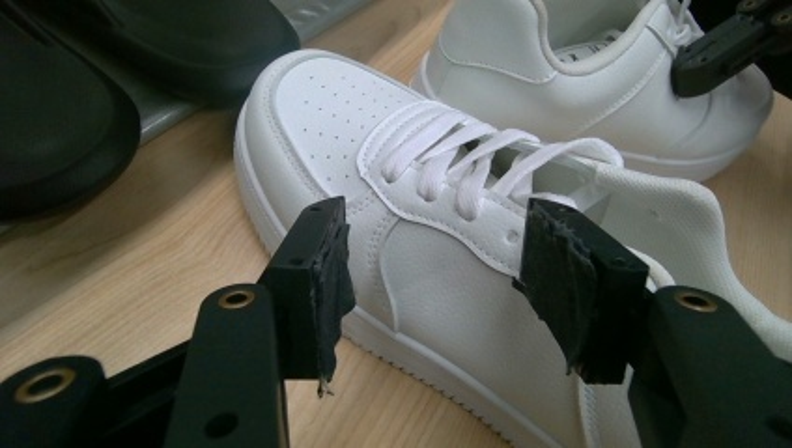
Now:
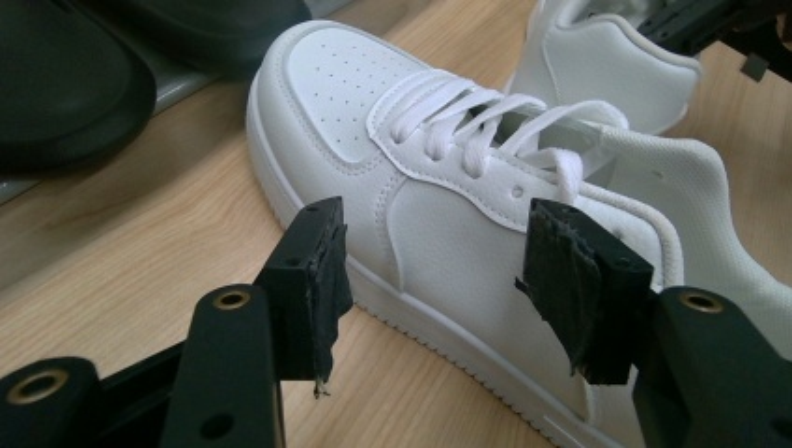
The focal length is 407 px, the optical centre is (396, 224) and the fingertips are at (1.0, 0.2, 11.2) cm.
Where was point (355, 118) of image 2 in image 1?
[346, 155]
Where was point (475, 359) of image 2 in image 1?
[471, 396]
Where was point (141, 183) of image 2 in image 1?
[126, 220]
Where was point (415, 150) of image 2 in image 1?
[407, 190]
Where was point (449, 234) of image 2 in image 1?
[443, 276]
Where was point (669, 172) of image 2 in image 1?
[665, 211]
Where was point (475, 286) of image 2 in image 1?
[469, 328]
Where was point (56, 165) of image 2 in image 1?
[37, 209]
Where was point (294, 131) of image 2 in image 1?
[283, 168]
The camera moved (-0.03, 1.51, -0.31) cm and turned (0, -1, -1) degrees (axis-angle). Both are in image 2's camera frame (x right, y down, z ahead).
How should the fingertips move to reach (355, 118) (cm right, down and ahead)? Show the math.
Match in image 1: (346, 155)
Lens distortion: small
With the camera's turn undone = (346, 155) rotated by (0, 1, 1) degrees = (354, 154)
Disparity in y = 154 - 118 = 36 px
Pixels from centre = 154 - 224 = -70 px
Depth = (focal length × move down - pixels from centre × move ahead) / disparity = (407 × 1.51 - (-70) × (-0.31)) / 36 = (614.57 - 21.7) / 36 = 592.87 / 36 = 16.5 cm
Right of the camera = (x - centre x) × depth / focal length = (355 - 396) × 16.5 / 407 = -1.7 cm
Down from the camera = (y - centre y) × depth / focal length = (118 - 224) × 16.5 / 407 = -4.3 cm
Offset = (right, down, depth) - fingertips = (-1.7, -4.3, 16.5) - (1.0, 0.2, 11.2) = (-2.7, -4.5, 5.3) cm
If I closed now, would that point be between the fingertips? no
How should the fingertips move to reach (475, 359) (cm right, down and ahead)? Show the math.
Match in image 1: (471, 396)
Lens distortion: small
With the camera's turn undone = (471, 396) rotated by (0, 1, 1) degrees = (475, 398)
Disparity in y = 398 - 359 = 39 px
Pixels from centre = 398 - 224 = 174 px
Depth = (focal length × move down - pixels from centre × move ahead) / disparity = (407 × 1.51 - 174 × (-0.31)) / 39 = (614.57 - (-53.94)) / 39 = 668.51 / 39 = 17.1 cm
Right of the camera = (x - centre x) × depth / focal length = (475 - 396) × 17.1 / 407 = 3.3 cm
Down from the camera = (y - centre y) × depth / focal length = (359 - 224) × 17.1 / 407 = 5.7 cm
Offset = (right, down, depth) - fingertips = (3.3, 5.7, 17.1) - (1.0, 0.2, 11.2) = (2.3, 5.5, 5.9) cm
If I closed now, would that point be between the fingertips? no
